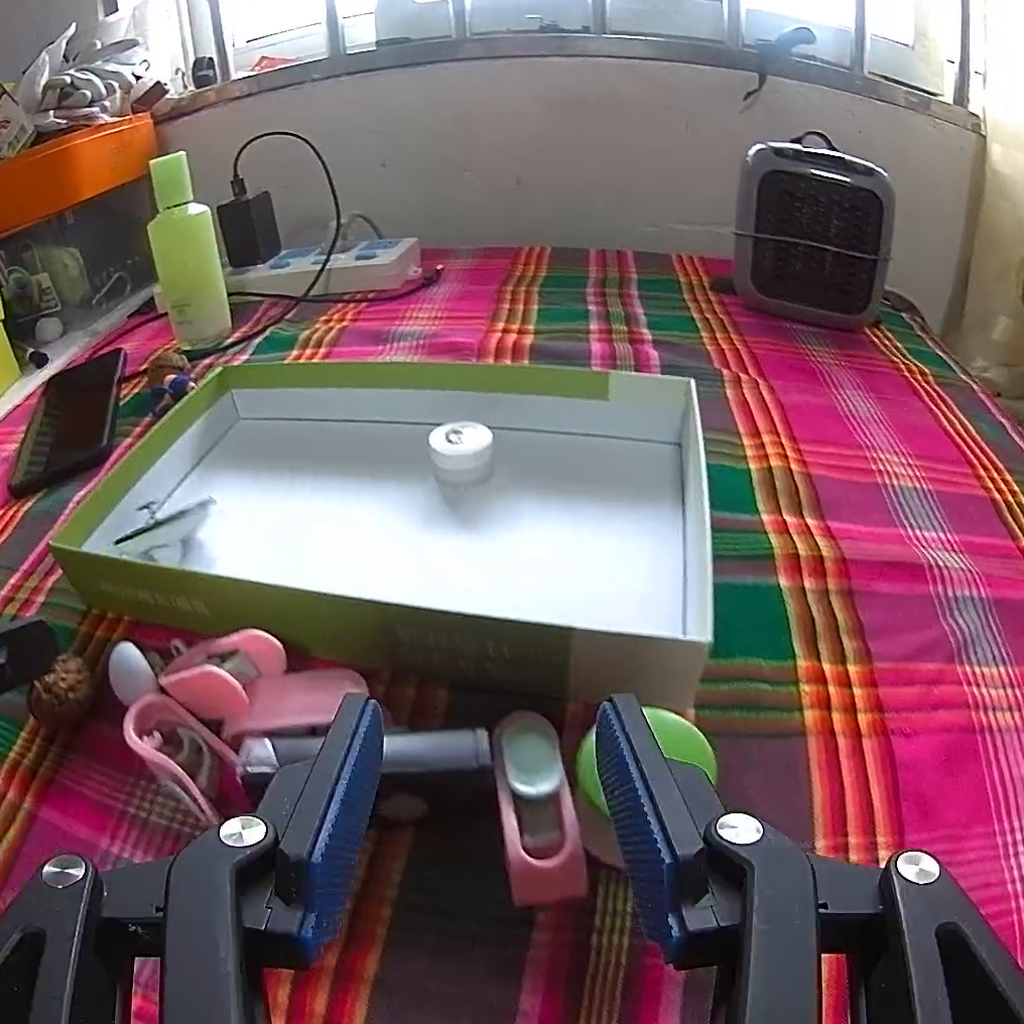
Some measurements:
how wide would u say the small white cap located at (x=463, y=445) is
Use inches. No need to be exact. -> About 1 in.
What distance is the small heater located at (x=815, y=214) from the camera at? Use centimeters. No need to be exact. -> 33 cm from the camera.
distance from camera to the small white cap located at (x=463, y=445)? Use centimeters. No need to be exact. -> I'd estimate 25 cm.
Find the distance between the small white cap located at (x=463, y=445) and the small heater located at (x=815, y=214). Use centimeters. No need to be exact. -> It's about 32 cm.
